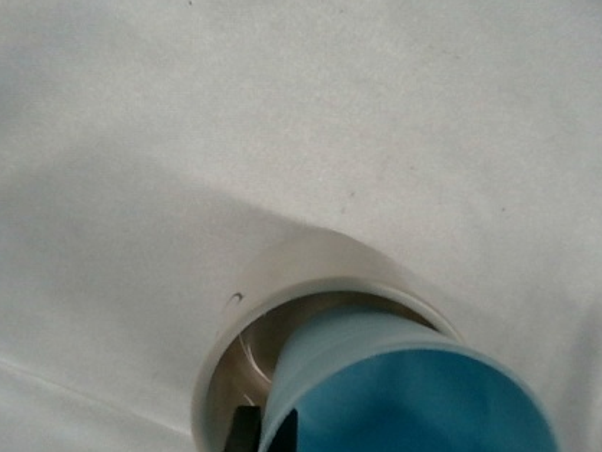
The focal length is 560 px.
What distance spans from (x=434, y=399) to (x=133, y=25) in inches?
7.44

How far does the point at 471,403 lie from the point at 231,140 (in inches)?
5.60

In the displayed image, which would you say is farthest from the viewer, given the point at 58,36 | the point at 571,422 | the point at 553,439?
the point at 571,422

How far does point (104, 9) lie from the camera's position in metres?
0.229

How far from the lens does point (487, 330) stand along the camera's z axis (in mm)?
267

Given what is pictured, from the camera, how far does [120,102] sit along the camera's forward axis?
0.775 feet

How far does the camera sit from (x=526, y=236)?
0.258 meters

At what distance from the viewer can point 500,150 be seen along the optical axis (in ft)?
0.820

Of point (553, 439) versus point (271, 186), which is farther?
point (271, 186)

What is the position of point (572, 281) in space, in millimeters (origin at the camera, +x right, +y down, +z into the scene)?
(129, 27, 264)

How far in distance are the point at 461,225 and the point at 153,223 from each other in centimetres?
13.9

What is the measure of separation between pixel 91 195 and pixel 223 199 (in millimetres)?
57

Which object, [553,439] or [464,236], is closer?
[553,439]

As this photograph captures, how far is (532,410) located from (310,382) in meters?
0.075

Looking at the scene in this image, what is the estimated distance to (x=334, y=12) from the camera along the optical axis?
234 mm

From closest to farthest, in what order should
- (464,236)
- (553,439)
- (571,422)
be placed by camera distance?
(553,439)
(464,236)
(571,422)

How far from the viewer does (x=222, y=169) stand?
24.4 centimetres

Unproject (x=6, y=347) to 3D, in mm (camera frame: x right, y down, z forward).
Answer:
(-136, 56, 254)

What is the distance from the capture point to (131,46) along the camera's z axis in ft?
0.762

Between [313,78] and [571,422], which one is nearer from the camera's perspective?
[313,78]

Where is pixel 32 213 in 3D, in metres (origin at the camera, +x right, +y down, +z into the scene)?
(-0.117, -0.005, 0.243)

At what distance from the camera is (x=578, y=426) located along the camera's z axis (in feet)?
0.919

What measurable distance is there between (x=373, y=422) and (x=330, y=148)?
0.115 m
